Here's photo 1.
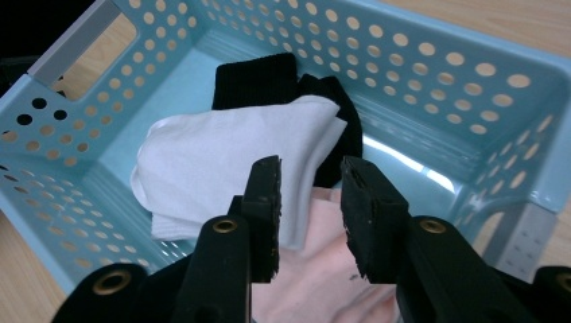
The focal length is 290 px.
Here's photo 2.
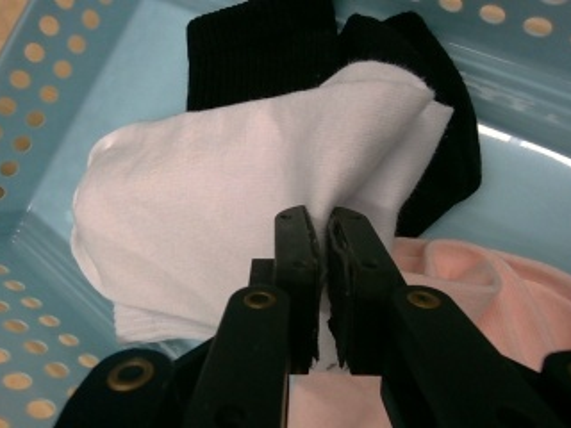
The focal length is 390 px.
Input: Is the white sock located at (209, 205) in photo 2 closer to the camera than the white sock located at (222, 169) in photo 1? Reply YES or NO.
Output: YES
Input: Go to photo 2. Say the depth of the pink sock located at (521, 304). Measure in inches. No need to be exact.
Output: 5
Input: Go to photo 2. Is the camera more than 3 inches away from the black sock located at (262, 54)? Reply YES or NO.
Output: YES
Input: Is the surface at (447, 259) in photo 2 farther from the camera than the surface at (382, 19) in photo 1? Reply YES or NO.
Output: NO
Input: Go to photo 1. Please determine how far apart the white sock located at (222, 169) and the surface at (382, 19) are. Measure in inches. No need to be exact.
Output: 5
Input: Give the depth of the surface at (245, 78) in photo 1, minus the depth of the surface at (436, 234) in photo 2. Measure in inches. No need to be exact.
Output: 3
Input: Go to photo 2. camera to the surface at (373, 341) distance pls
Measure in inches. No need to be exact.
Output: 3
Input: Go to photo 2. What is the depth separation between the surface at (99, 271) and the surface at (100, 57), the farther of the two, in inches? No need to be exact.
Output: 2
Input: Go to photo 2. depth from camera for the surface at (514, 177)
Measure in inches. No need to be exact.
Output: 6
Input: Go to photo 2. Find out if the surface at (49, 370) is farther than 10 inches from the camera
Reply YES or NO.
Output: NO
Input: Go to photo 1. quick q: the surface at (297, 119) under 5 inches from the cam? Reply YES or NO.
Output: NO
